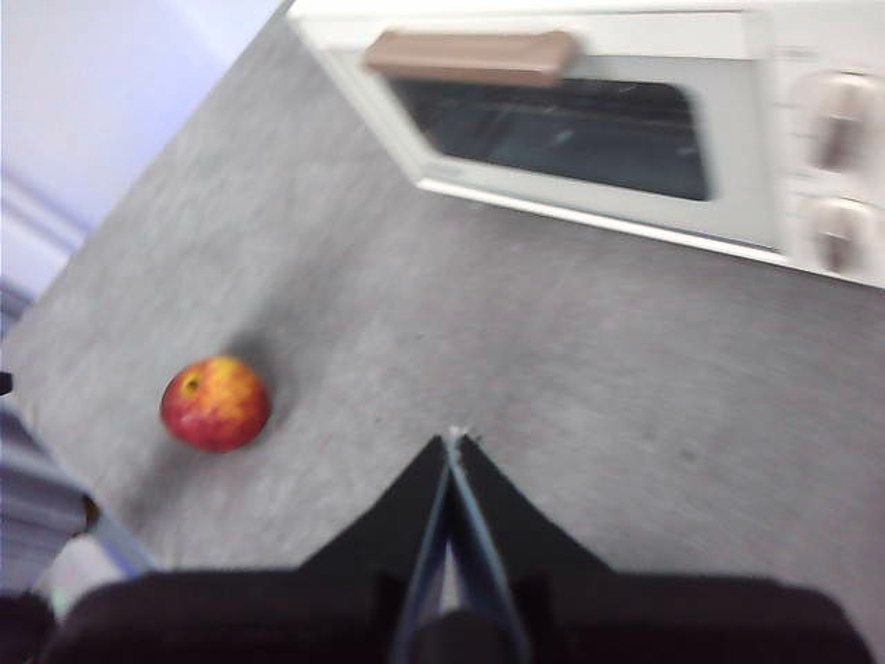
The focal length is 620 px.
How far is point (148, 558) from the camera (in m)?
0.497
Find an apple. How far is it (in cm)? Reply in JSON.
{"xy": [215, 401], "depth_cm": 47.1}
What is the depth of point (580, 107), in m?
0.344
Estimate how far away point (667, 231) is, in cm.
39.9
